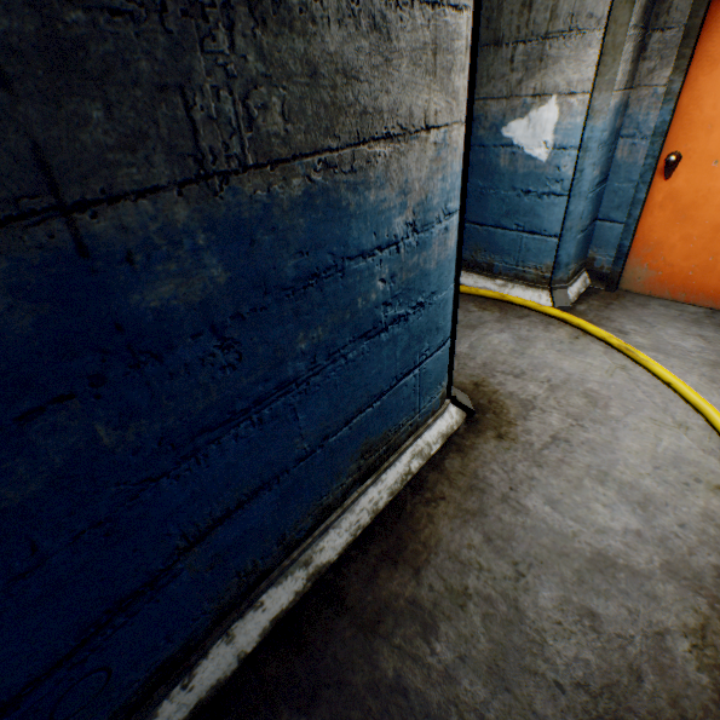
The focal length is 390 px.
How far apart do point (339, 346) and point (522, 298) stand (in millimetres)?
2667

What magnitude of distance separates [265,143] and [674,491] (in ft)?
7.67

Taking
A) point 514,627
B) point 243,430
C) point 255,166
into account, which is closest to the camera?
point 255,166

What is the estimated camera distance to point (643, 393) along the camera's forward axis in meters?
2.47

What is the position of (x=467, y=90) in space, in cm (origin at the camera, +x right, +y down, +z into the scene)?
(40, -102, 143)

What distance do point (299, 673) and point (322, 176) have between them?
1.69 metres

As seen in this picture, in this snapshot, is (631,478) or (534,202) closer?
(631,478)

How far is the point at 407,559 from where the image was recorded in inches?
68.3

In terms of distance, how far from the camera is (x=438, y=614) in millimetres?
1551

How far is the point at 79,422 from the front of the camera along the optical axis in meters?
0.83

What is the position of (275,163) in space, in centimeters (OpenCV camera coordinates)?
(-21, -48, 95)

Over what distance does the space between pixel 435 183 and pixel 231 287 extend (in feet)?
3.01

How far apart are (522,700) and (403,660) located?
0.41 meters

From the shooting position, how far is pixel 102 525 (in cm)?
95

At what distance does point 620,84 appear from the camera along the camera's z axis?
8.66 feet

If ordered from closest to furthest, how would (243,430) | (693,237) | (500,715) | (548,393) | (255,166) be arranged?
(255,166)
(243,430)
(500,715)
(548,393)
(693,237)

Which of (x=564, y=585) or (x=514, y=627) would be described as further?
(x=564, y=585)

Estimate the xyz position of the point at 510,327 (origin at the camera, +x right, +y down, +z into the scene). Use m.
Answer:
(1.26, -0.28, 3.24)

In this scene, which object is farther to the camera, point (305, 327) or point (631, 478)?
point (631, 478)

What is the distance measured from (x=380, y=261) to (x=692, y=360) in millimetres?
2660

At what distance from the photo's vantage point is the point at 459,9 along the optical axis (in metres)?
1.23

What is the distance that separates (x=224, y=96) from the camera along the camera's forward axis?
2.65 feet

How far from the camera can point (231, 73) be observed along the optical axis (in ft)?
2.63
